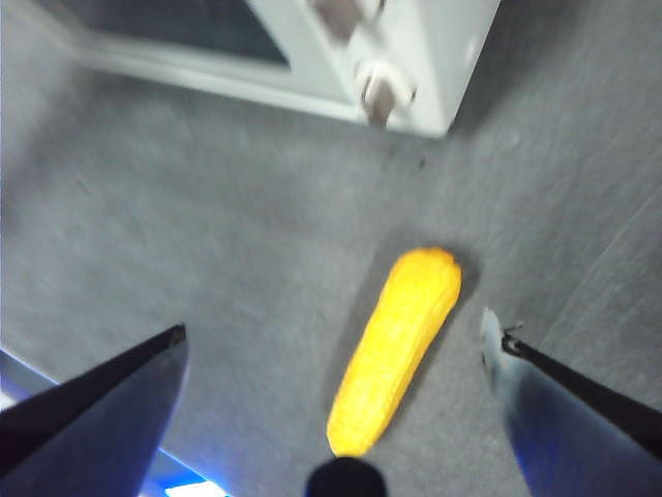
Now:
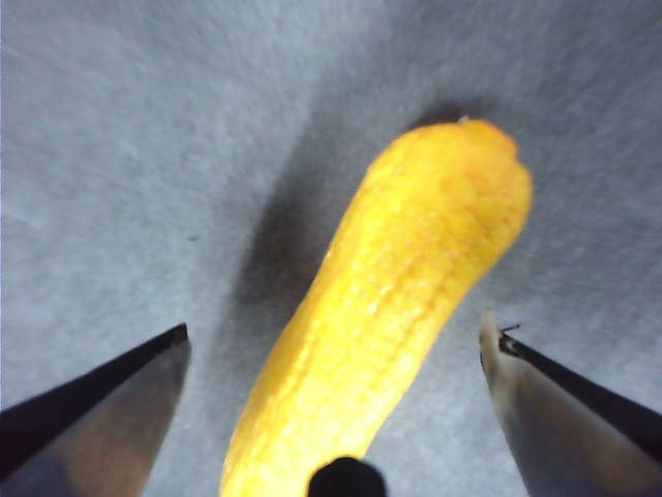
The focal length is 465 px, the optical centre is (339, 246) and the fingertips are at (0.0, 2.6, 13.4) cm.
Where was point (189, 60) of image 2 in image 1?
[324, 243]
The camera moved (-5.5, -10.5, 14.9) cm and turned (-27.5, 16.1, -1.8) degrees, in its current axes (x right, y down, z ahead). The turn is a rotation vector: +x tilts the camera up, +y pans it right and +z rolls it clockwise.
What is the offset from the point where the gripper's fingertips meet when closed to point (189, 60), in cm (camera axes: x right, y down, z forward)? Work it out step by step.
In image 1: (324, 243)
Lens distortion: small
With the camera's turn undone = (324, 243) rotated by (27.5, -16.1, 1.8) degrees = (178, -12)
Shift in y = -12 - 60 = -72 px
Pixels from centre = -12 - 246 = -258 px
Depth = (focal length · move down - pixels from centre · move ahead) / shift = (465 · (-10.5) - (-258) · 14.9) / (-72) = (-4882.5 - (-3844.2)) / (-72) = -1038.3 / (-72) = 14.4 cm
Right of the camera = (x - centre x) · depth / focal length = (189 - 339) · 14.4 / 465 = -4.6 cm
Down from the camera = (y - centre y) · depth / focal length = (60 - 246) · 14.4 / 465 = -5.8 cm
Offset = (right, down, depth) - fingertips = (-4.6, -5.8, 14.4) - (0.0, 2.6, 13.4) = (-4.6, -8.4, 1.0) cm
Would the fingertips close on that exact spot? no
